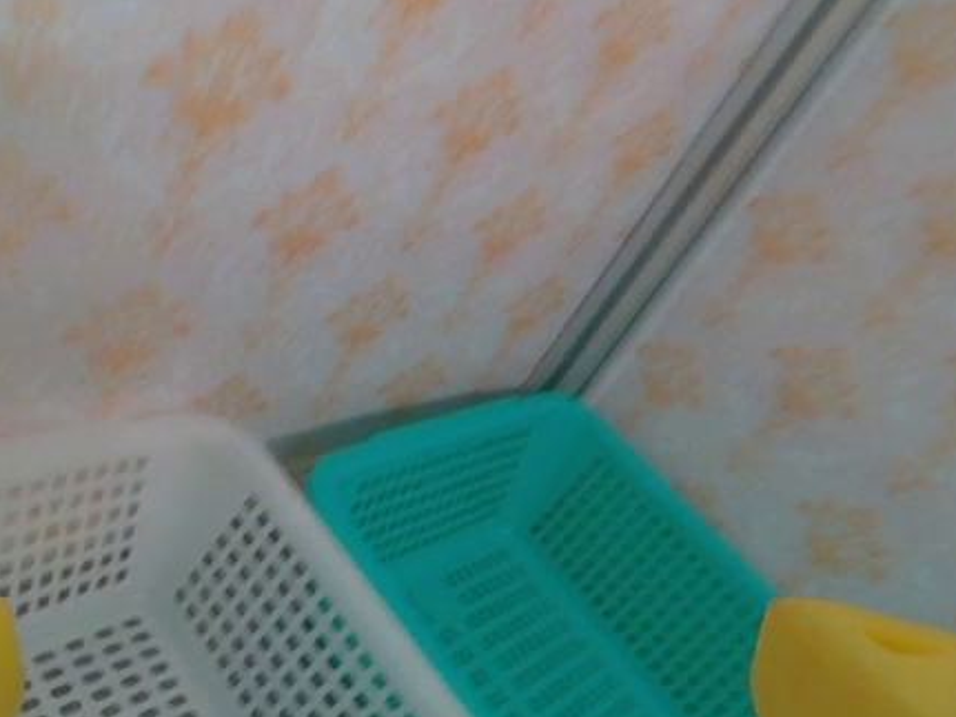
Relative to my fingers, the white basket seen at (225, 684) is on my left.
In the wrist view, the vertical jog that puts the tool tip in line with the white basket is 27.9 centimetres down.
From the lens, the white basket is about 42.8 centimetres away.
